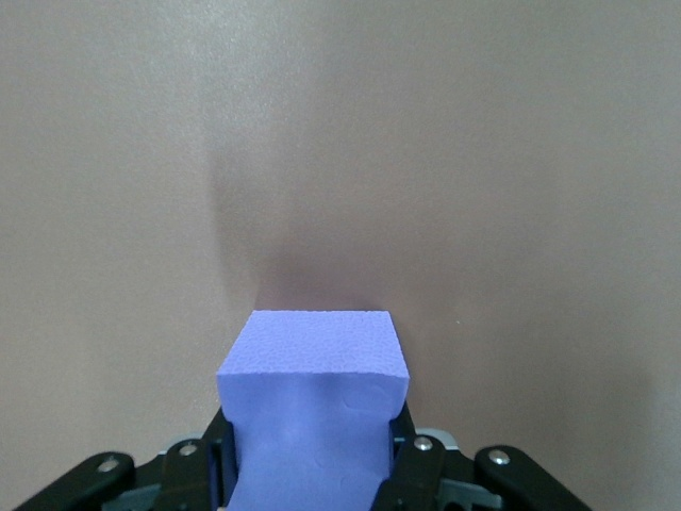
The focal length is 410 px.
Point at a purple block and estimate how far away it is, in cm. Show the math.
Pixel: (313, 383)
Endpoints: (223, 410), (399, 410)
Size in pixels = 399 − 223 = 176 px
True size ≈ 5.5 cm
Depth = focal length × true size ÷ size in pixels = 410 × 5.5 ÷ 176 = 12.8 cm
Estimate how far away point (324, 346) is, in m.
0.145
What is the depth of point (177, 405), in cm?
19.1
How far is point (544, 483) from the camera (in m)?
0.095
